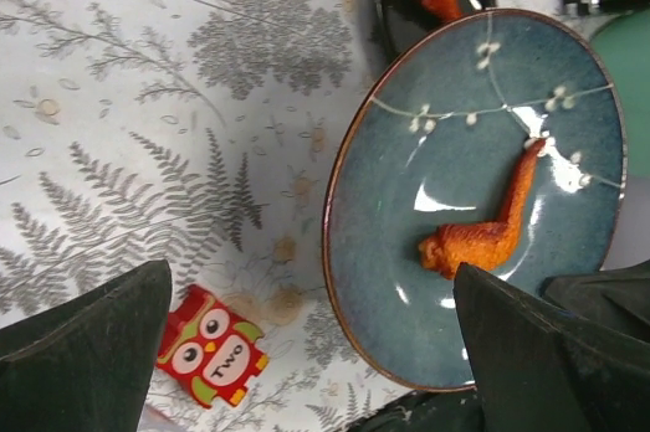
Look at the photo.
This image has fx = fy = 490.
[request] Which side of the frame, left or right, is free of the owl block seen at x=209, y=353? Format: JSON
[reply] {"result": "right"}
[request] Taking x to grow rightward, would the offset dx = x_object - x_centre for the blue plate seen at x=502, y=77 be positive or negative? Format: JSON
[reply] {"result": "positive"}
